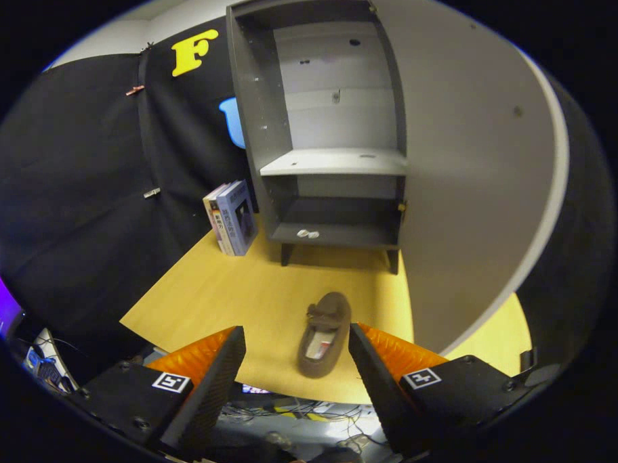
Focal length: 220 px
Report the depth value at the surface at 333,359. Measure in centimetres. Answer: 35.6 centimeters
Work out how far the surface at 251,75 is from the counter at 211,294. Measure in centimetres. Answer: 67.9 centimeters
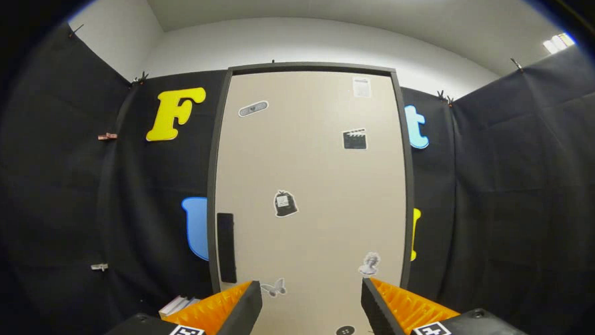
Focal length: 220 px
Report the depth value at the long dark vertical handle at 226,247. Measure in centimetres. Answer: 33.5 centimeters
Work out how far the long dark vertical handle at 226,247 is from the shoe cabinet at 312,214. Measure in centimetres. Answer: 16.1 centimeters
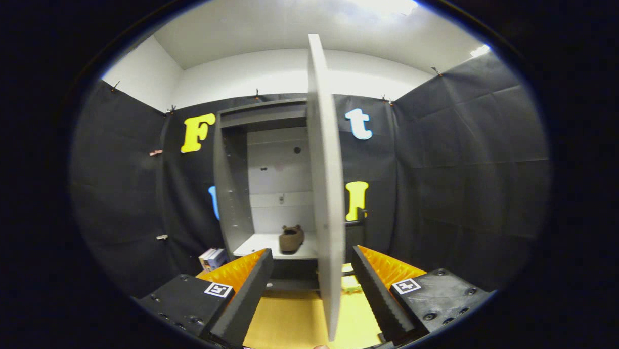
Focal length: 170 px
Report the depth value at the box at 213,258. Measure in centimetres. Answer: 55.4 centimeters
Work out how far the box at 213,258 is from the surface at 404,133. Measure in centimetres. Answer: 134.7 centimeters
